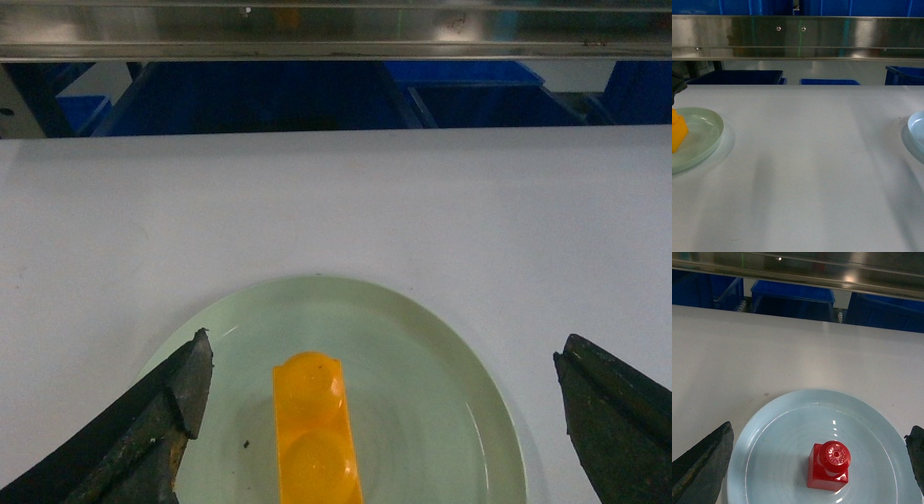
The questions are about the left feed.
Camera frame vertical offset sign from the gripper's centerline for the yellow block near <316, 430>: down
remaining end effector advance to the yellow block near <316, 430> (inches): 1
